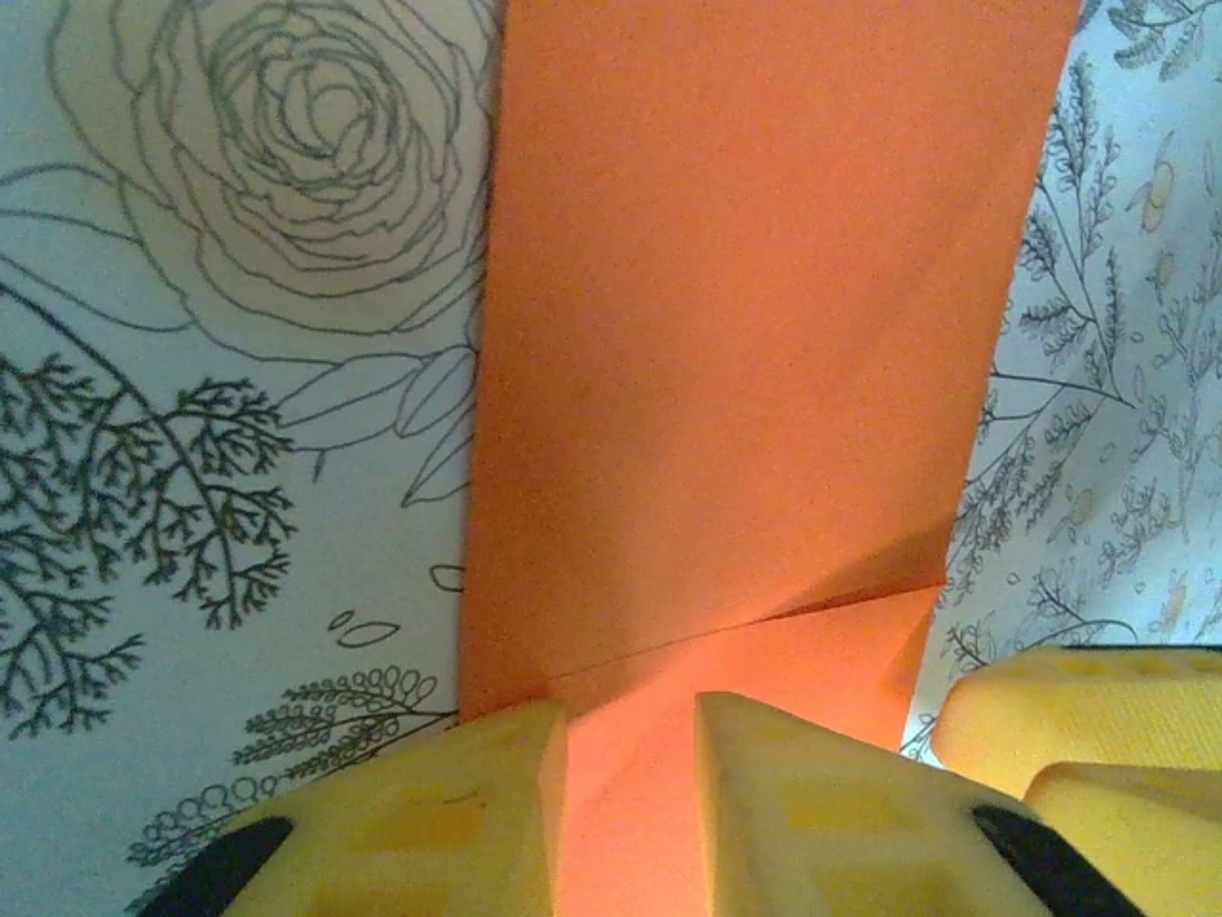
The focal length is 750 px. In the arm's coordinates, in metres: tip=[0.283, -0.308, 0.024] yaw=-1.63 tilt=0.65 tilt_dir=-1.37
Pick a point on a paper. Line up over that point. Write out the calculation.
Paper: pixel (1089, 526)
Going straight down, the gripper lands at: (602, 707)
Gap right in the image ≈ 0.138 m
Gap up in the image ≈ -0.008 m (measured in the arm's xy plane; from this camera angle, the point appears above the landing spot)
Image right, in the arm's axes = (cos(yaw), sin(yaw)) = (cos(-1.63), sin(-1.63)) = (-0.059, -0.998)
Image up, in the arm's axes = (-sin(yaw), cos(yaw)) = (0.998, -0.059)
Move = gap right · image right + gap up · image up = 0.138 · (-0.059, -0.998) + (-0.008) · (0.998, -0.059) = (-0.016, -0.137) m
Goal = tip + move = (0.283, -0.308) + (-0.016, -0.137) = (0.267, -0.445) m
Length of the move = √((-0.016)² + (-0.137)²) = 0.138 m
Lined up already (within 0.02 m)? 0.138 ≥ 0.02, so no
